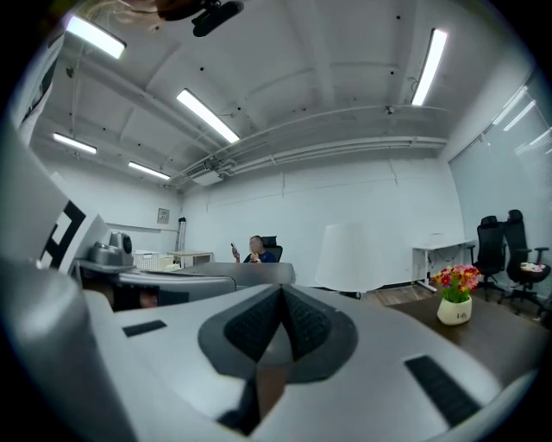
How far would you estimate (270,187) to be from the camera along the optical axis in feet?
9.933

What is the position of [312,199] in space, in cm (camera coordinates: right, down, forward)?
(60.3, -45.1, 263.0)

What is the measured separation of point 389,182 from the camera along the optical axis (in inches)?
82.39

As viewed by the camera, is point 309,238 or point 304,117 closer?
point 304,117

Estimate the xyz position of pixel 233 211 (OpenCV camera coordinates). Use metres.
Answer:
(-1.345, -0.258, 3.330)

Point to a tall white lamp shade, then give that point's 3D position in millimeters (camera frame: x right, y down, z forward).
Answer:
[349,256], at (158, 84, 285)

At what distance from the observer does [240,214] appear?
10.622ft

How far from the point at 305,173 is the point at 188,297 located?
2965mm

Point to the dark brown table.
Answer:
(496, 332)

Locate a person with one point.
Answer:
(256, 249)

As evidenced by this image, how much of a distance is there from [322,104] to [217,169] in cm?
286.7

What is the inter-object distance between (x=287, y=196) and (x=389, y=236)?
2204 mm

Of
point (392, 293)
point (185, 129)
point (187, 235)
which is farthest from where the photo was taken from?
point (187, 235)

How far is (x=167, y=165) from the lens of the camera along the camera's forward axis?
9.394ft

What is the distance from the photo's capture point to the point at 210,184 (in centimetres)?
388.1

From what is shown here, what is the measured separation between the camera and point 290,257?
263.9 cm

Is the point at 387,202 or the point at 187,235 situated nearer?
the point at 387,202

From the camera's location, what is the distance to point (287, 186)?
9.430 ft

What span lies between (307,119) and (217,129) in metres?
1.897

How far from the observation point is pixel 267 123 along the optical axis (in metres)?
2.532
